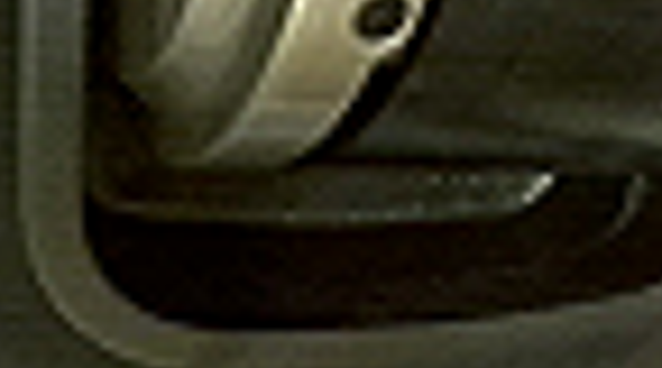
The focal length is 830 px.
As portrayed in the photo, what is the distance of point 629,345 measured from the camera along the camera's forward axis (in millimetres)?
275

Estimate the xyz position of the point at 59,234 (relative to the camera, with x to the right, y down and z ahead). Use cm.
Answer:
(-4.8, 1.0, 15.6)

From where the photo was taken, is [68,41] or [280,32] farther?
[68,41]

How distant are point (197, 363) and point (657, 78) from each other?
0.352ft

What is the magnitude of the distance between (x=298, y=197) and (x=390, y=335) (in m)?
0.061

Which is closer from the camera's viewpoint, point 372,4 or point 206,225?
point 372,4

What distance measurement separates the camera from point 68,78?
0.151 metres

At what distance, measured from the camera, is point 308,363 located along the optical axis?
18.7 centimetres

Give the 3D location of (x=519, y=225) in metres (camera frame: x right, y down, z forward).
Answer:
(0.063, 0.014, 0.273)

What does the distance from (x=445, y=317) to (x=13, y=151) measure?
0.348 ft

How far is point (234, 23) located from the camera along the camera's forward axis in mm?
120

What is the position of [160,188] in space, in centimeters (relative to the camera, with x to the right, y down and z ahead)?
(-4.3, 0.2, 22.0)

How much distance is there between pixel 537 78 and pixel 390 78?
0.085 feet

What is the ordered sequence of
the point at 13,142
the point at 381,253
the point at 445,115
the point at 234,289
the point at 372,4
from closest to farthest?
the point at 372,4 < the point at 445,115 < the point at 13,142 < the point at 234,289 < the point at 381,253

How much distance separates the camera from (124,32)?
0.486 feet

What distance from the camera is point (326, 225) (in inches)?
9.76

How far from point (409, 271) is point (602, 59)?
0.356 ft

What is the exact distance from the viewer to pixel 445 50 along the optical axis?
0.410ft

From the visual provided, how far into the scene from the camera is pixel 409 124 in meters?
0.139

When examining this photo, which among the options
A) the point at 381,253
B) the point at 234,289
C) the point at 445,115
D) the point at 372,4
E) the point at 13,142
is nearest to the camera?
the point at 372,4

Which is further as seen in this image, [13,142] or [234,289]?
[234,289]

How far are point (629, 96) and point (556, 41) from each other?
0.088 feet

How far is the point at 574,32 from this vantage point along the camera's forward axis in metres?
0.132
